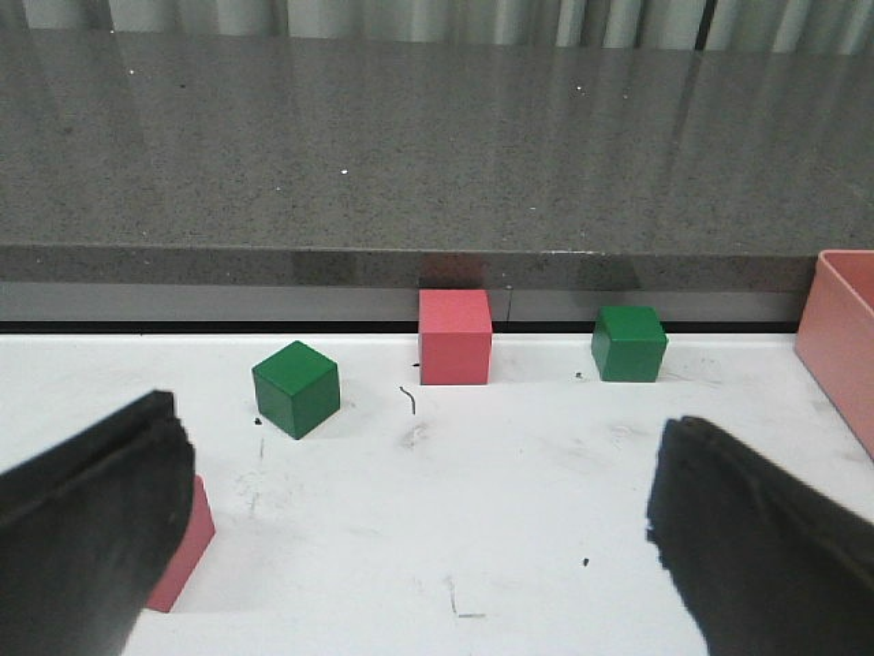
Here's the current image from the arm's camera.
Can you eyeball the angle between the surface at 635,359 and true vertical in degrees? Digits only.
1
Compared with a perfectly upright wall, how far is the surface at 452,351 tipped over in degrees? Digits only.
1
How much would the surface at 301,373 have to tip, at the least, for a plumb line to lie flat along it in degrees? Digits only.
88
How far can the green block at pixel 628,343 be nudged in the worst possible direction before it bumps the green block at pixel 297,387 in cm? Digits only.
22.4
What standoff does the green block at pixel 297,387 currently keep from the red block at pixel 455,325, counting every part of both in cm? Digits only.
7.1
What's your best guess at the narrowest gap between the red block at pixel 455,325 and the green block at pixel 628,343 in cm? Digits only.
9.7
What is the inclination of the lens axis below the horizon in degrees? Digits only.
38
